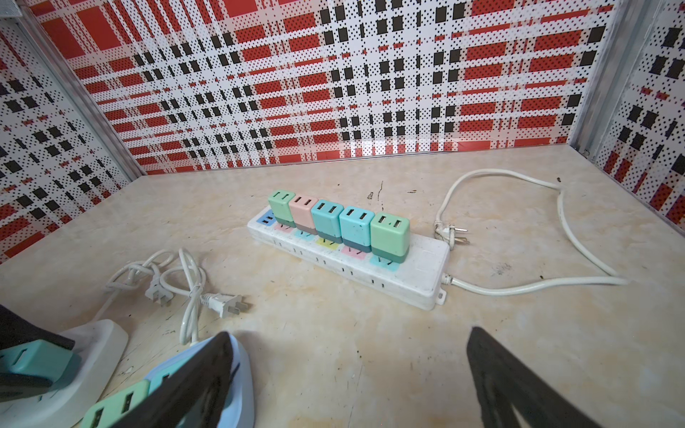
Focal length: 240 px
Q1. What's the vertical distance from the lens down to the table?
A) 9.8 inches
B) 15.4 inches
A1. A

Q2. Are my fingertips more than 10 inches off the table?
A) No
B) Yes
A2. A

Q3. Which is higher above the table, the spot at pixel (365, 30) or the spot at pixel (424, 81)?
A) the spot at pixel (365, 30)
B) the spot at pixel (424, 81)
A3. A

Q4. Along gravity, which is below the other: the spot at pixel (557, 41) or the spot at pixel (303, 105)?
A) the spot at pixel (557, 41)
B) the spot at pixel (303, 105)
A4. B

